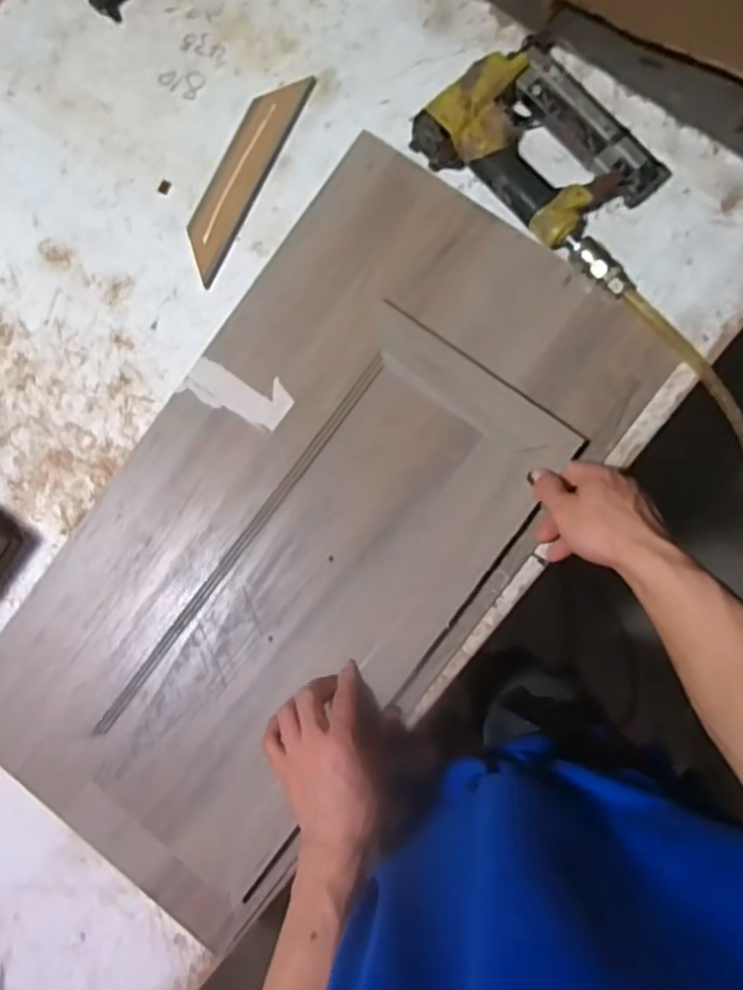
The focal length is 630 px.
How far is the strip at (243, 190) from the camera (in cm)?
63.1
